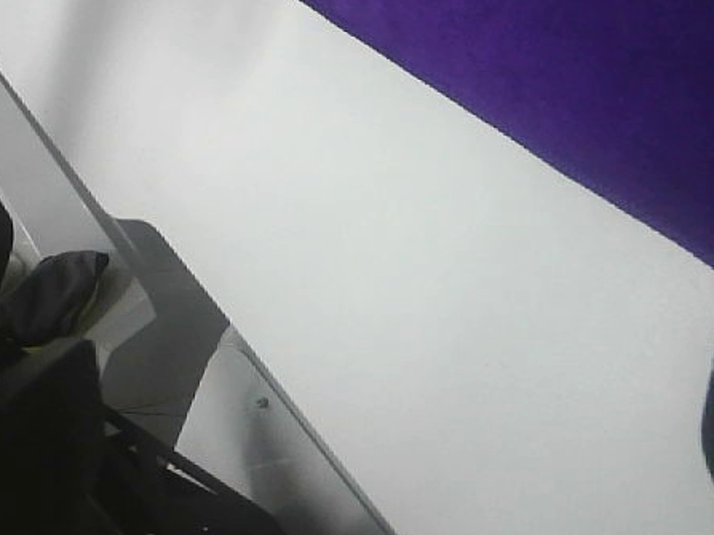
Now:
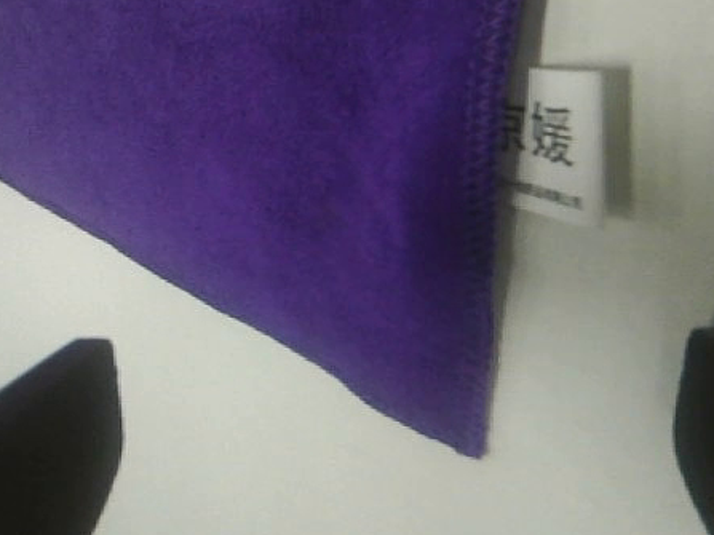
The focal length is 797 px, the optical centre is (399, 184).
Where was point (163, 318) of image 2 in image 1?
[534, 206]
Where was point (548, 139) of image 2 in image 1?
out of view
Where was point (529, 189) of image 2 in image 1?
out of view
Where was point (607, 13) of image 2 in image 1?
out of view
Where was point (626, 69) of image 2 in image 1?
out of view
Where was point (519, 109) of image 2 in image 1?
out of view
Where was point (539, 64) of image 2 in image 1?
out of view
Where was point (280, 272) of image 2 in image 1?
out of view
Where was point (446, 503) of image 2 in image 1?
out of view
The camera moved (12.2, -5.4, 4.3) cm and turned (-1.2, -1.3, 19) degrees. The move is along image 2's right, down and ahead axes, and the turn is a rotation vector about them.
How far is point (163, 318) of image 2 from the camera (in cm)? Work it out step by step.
Match in image 1: (534, 206)
Lens distortion: small
Without the rotation = (534, 206) rotated by (1.2, 1.3, -19) degrees = (549, 141)
Parallax in x = 549 - 163 = 386 px
Pixels from centre = 549 - 399 = 150 px
Depth = (focal length * move right - pixels from centre * move ahead) / parallax = (797 * 12.2 - 150 * 4.3) / 386 = (9723.4 - 645) / 386 = 9078.4 / 386 = 23.5 cm
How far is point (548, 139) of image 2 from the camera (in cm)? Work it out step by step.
Match in image 1: out of view, so can't triangulate
Estimated depth ≈ 12.8 cm
